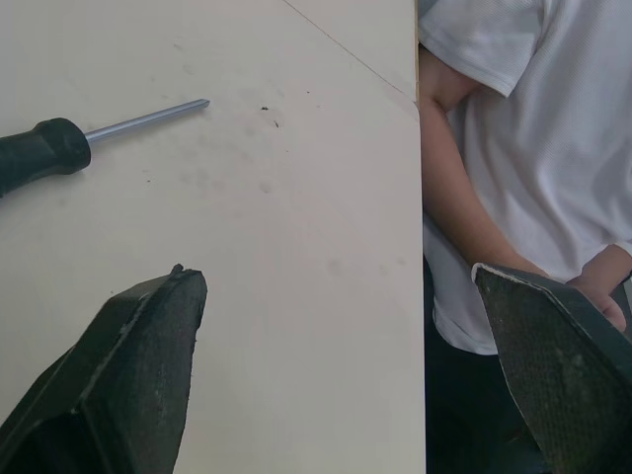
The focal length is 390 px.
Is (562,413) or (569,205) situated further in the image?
(569,205)

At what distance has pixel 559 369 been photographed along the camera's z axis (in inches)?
2.70

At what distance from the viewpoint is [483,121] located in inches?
19.46

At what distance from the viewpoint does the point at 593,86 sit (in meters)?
0.44

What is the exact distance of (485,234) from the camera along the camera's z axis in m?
0.51

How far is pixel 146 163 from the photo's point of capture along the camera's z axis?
169 mm

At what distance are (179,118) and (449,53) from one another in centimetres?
40.1

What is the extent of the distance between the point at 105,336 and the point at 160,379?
15 millimetres

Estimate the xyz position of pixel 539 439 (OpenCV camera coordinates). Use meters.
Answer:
(0.044, 0.039, 0.075)

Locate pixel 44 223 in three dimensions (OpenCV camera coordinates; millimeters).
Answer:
(-97, -6, 136)

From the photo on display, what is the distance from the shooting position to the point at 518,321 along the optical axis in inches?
3.22

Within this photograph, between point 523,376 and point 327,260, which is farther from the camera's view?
point 327,260

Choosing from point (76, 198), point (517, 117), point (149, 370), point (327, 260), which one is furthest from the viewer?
point (517, 117)

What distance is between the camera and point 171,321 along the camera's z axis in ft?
0.26

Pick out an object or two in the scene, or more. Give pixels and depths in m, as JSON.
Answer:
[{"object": "white shirt", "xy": [533, 129], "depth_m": 0.469}]

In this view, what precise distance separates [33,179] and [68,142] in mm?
17

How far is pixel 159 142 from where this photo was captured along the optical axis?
176 millimetres
